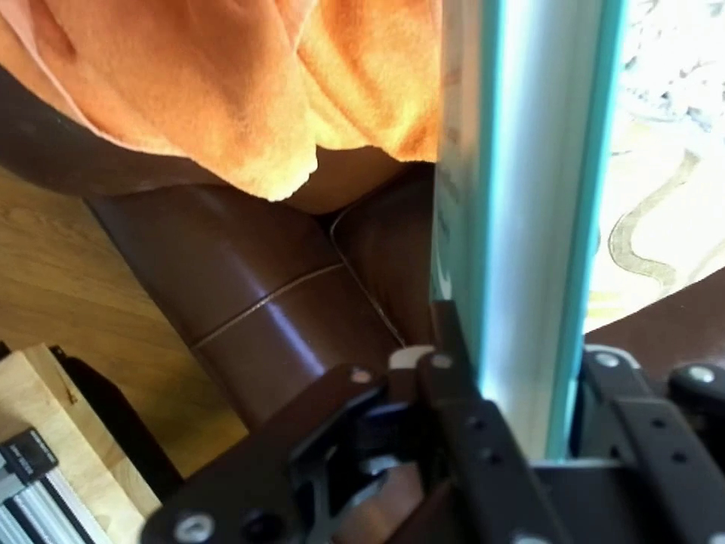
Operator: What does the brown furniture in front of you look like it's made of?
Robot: Shiny brown leather or imitation leather
Operator: At what distance from the camera does the spot at (124, 508) appear?
Robot: About 464 mm from the camera.
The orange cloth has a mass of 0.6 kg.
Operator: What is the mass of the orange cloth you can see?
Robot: The orange cloth has a mass of 0.6 kg.
Operator: How far would I have to move to get from the spot at (17, 97) to the spot at (124, 508) in a straight line?
Robot: ~325 mm
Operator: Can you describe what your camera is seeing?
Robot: Black gripper fingers hold a teal-edged object that looks like a book, above brown leather-like furniture with an orange cloth on it and a wood-look floor to the left.
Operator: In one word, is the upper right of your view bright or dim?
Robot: Bright
